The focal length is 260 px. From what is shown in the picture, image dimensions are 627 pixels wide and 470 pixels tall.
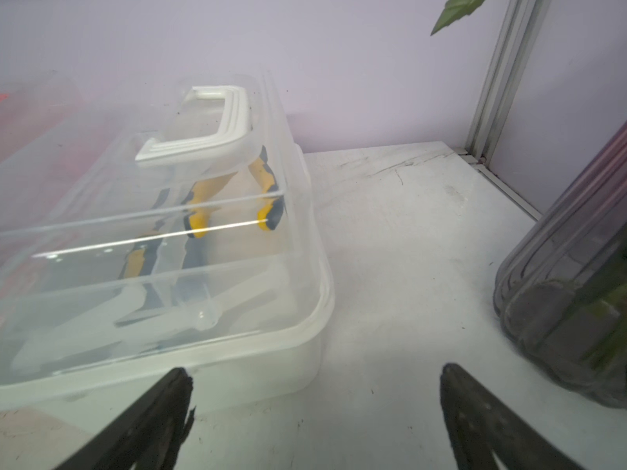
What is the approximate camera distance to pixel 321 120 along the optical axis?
1.403 ft

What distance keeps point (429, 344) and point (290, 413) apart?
106 mm

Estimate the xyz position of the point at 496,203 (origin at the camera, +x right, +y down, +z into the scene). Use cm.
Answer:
(21.9, -3.5, 31.7)

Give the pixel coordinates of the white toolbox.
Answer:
(152,259)

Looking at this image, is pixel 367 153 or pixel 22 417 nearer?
pixel 22 417

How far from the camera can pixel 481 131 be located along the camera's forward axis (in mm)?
452

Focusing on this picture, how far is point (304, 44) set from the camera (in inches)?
14.46

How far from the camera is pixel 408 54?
1.278ft

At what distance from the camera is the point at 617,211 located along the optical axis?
0.127m

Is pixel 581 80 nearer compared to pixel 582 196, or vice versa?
pixel 582 196

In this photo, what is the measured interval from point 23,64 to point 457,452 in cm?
54.2

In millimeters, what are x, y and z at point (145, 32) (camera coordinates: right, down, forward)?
(-212, -238, 327)

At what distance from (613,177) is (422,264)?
0.136 metres

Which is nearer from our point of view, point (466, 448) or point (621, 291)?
point (466, 448)

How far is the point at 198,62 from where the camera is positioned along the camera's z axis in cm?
35.8

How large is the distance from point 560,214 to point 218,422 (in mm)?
237

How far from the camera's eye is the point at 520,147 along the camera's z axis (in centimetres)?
39.8

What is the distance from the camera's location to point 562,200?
0.531 feet
